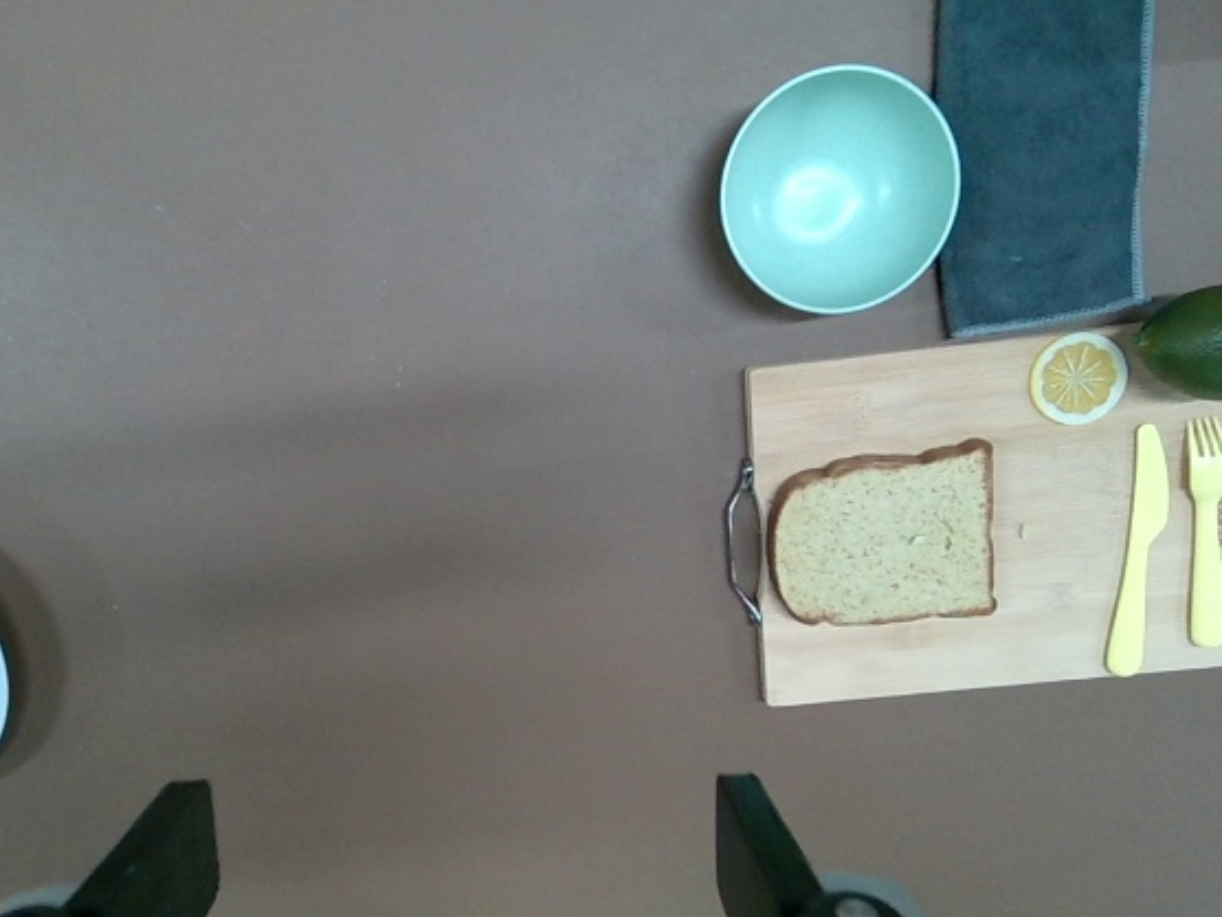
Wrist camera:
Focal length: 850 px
Q1. From the wrist camera view, can you tell which is longer in reality, the round lemon-slice disc or the mint green bowl near (838, 192)?
A1. the mint green bowl

Q2. Is the width of the slice too great for fingers that open to 10 cm?
A2. yes

Q3. Versus the round lemon-slice disc, is the slice further right or further left in the image?
A3. left

Q4. Horizontally in the photo, is the path from the mint green bowl near (838, 192) to the round lemon-slice disc to the right or to the left?
A4. right

Q5. If the robot picked up the slice, would it need to carry it left or right to reach the cutting board near (1062, 478)?
A5. right

Q6. In the wrist camera image, which vertical direction is the cutting board near (1062, 478) from the mint green bowl near (838, 192)? Reply with down or up.
A6. down

Q7. To reach the round lemon-slice disc, which vertical direction in the picture must the slice travel?
A7. up

